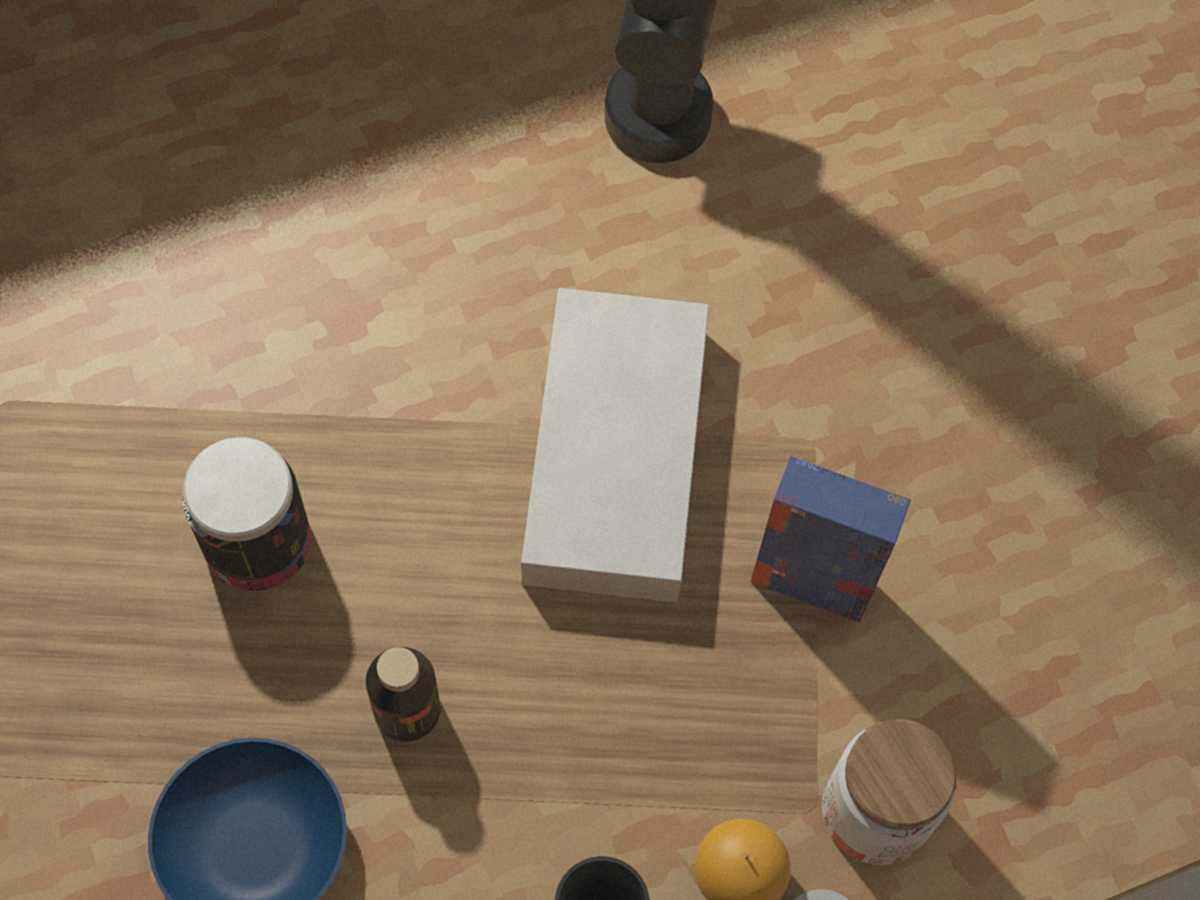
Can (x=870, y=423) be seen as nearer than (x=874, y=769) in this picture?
No

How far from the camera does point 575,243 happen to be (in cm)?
171.9

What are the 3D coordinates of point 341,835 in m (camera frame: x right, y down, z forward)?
(-0.194, 0.289, 1.469)

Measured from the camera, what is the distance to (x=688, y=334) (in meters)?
1.627

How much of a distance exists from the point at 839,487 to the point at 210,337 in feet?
1.879

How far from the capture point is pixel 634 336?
162.5 centimetres

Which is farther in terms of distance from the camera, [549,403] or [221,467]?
[549,403]

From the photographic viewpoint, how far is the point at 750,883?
1434 mm

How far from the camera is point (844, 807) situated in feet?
4.695

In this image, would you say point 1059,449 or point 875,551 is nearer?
point 875,551

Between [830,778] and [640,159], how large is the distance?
1.926ft

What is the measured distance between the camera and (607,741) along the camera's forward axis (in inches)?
60.56

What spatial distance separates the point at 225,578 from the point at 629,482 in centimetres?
33.1

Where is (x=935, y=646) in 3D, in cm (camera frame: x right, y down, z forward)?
(27.0, 15.8, 157.8)

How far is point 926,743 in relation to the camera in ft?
4.663

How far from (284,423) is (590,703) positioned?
35.2 centimetres

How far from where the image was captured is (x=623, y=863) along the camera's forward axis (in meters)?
1.387
